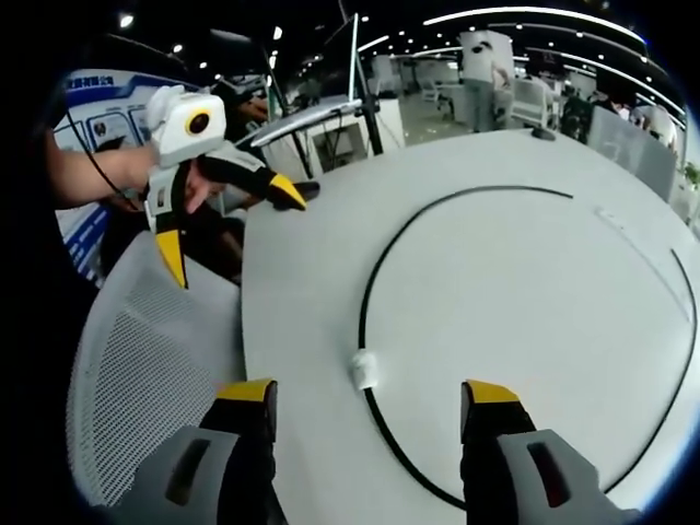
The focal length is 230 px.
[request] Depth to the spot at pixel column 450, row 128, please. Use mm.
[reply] 3029 mm
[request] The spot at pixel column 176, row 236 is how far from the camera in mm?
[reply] 140 mm
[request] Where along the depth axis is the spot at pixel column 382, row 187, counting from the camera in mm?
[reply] 397 mm
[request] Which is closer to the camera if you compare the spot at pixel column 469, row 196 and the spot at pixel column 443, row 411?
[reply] the spot at pixel column 443, row 411
